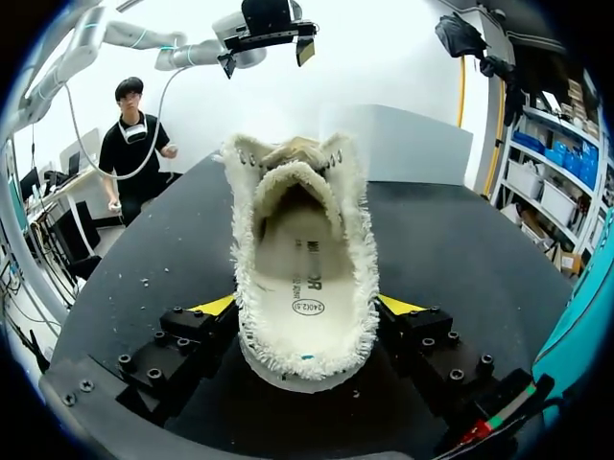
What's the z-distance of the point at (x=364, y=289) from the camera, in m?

About 0.087 m

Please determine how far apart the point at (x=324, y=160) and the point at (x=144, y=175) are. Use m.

About 1.312 m

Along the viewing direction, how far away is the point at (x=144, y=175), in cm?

About 92.6 cm

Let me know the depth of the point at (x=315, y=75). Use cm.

About 109.2 cm

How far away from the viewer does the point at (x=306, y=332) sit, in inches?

About 3.4 in

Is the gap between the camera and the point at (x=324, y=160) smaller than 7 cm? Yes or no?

No

